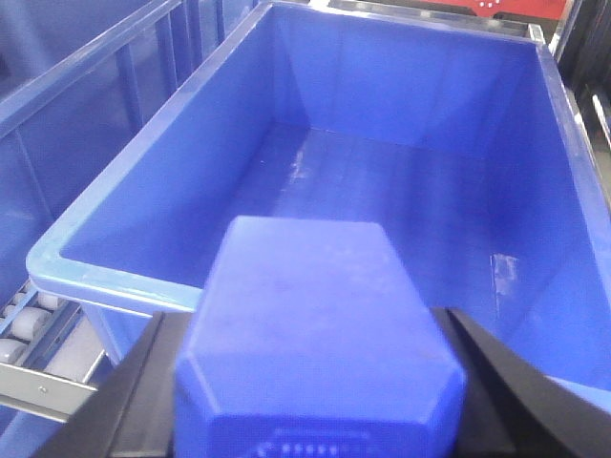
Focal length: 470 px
(1) Tell which is farther away: the surface at (205, 306) or the surface at (10, 324).
a. the surface at (205, 306)
b. the surface at (10, 324)
Solution: b.
(2) Is the surface at (328, 70) further back in the scene than the surface at (92, 212)?
a. No
b. Yes
Solution: b.
(3) As seen in the photo, which lies farther from the camera: the surface at (142, 185) or the surface at (453, 391)?
a. the surface at (453, 391)
b. the surface at (142, 185)
Solution: b.
